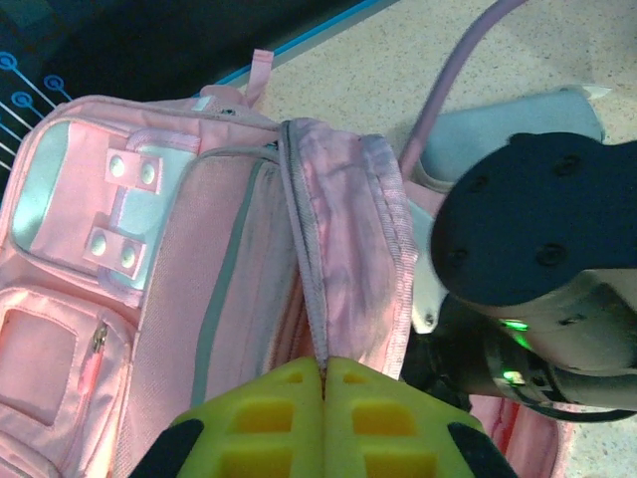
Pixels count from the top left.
Question: Depth check: which is nearer the camera, pixel x=369, y=397 or pixel x=391, y=86?
Answer: Pixel x=369, y=397

Question: How far is pixel x=391, y=86 to pixel x=453, y=22?
Answer: About 125 mm

Question: What depth does the camera see pixel x=604, y=443 at?
Answer: About 296 mm

Question: Pixel x=453, y=22 vs pixel x=354, y=361: how much deeper into the scene is the first?
Answer: About 391 mm

Question: Give the depth of pixel x=393, y=388 relative to the camera.
Answer: About 74 mm

Question: How far away does pixel x=191, y=26 sit from the point where this was shot?
Answer: About 441 mm

Question: If you stretched a string from pixel x=354, y=361 straight to pixel x=191, y=26, how long would it be?
Answer: About 471 mm

Question: Not the pixel distance, the real one: how far is pixel x=393, y=388 from pixel x=369, y=397?
Answer: About 6 mm

